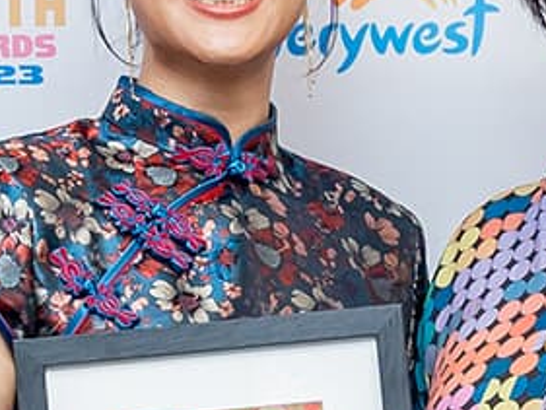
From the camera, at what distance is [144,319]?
1701mm

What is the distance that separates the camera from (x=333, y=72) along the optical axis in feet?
7.75

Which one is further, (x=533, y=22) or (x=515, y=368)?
(x=533, y=22)

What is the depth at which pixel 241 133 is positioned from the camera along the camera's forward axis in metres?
1.85

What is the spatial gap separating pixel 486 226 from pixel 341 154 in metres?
0.60

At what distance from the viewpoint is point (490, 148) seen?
7.69ft

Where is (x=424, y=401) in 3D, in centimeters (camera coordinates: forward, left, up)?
(182, -15, -19)

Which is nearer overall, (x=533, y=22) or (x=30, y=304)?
(x=30, y=304)

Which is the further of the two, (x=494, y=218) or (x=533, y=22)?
(x=533, y=22)

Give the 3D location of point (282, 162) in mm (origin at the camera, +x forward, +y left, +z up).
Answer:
(1915, -10, 44)

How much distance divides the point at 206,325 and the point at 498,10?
0.87m

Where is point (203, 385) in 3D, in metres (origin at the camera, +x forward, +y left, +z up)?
(1.59, 0.06, -0.15)

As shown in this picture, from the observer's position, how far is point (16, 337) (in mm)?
1655

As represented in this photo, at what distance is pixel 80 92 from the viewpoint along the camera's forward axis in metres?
2.40

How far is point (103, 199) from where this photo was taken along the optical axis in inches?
68.4

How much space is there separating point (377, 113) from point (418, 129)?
6cm

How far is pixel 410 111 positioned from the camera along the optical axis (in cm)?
235

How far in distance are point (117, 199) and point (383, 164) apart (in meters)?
0.68

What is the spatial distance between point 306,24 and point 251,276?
17.2 inches

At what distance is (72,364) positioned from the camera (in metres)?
1.58

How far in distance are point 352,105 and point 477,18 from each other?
7.6 inches
